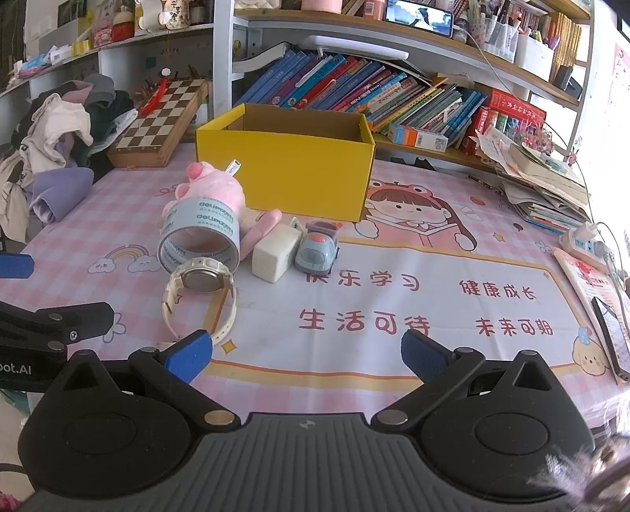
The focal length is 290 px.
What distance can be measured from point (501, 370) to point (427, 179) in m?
0.59

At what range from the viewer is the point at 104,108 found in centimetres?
50.6

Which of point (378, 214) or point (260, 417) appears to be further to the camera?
point (378, 214)

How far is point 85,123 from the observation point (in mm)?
423

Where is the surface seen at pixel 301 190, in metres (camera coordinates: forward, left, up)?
(0.389, 0.005, 0.097)

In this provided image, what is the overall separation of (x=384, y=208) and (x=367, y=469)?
1.471ft

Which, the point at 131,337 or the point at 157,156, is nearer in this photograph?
the point at 131,337

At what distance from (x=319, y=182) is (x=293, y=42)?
62.9 cm

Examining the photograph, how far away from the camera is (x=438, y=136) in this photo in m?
0.62

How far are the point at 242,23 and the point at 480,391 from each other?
2.571 ft

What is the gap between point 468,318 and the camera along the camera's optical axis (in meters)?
0.29

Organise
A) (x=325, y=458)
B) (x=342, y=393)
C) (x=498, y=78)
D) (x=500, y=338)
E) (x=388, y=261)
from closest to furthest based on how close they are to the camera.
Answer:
(x=325, y=458) < (x=342, y=393) < (x=500, y=338) < (x=388, y=261) < (x=498, y=78)

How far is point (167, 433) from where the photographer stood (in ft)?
0.15

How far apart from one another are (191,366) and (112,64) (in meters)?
0.96

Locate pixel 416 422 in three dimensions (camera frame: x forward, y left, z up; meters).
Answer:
(0.054, -0.024, -0.035)

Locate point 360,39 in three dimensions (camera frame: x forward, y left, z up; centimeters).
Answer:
(63.9, -15.3, 62.2)

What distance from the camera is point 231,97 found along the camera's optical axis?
63.9 cm

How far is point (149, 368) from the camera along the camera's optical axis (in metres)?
0.07

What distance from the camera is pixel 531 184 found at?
0.45 m

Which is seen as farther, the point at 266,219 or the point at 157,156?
the point at 157,156

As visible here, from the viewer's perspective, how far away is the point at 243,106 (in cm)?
50.0

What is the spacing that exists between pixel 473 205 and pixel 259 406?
0.53 m

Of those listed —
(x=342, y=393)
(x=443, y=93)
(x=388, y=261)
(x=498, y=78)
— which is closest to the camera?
(x=342, y=393)
